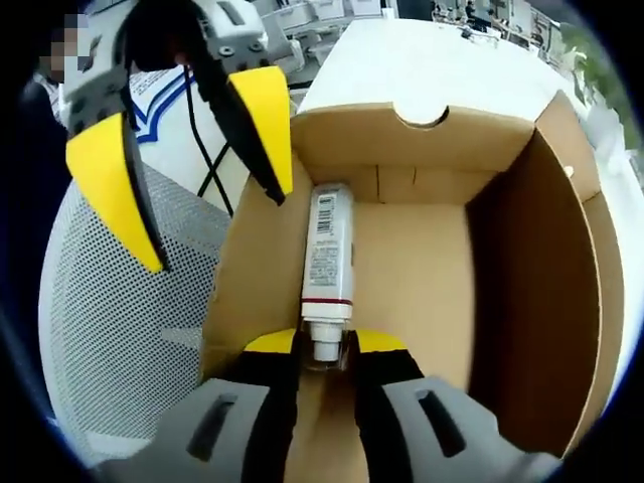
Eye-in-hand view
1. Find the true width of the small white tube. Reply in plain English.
1.1 inches or so.
